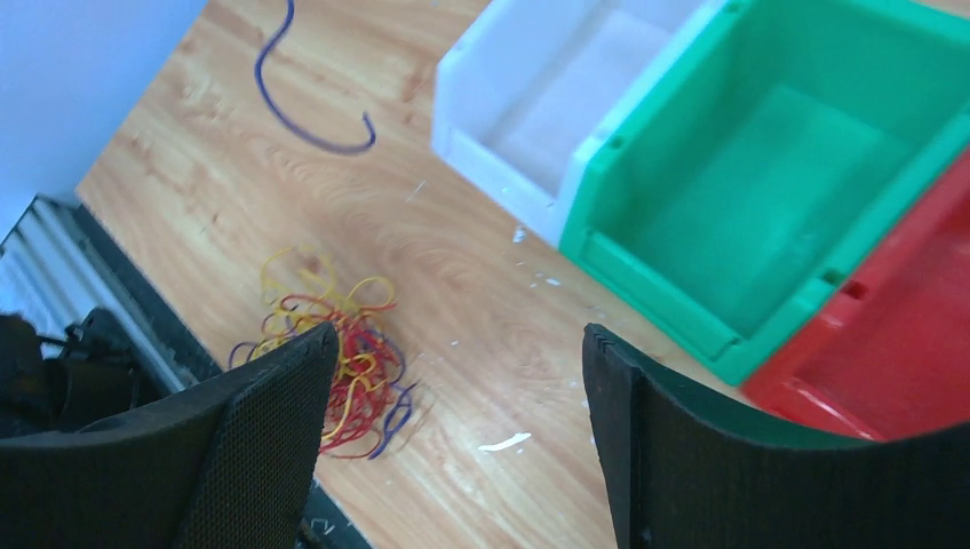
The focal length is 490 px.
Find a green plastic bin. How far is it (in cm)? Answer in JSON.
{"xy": [796, 130], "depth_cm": 29.1}
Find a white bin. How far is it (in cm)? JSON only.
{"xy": [554, 65], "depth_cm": 36.1}
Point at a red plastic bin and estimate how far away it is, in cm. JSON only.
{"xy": [864, 378], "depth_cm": 25.0}
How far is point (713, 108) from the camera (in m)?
0.299
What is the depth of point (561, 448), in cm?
29.6
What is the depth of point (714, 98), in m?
0.291
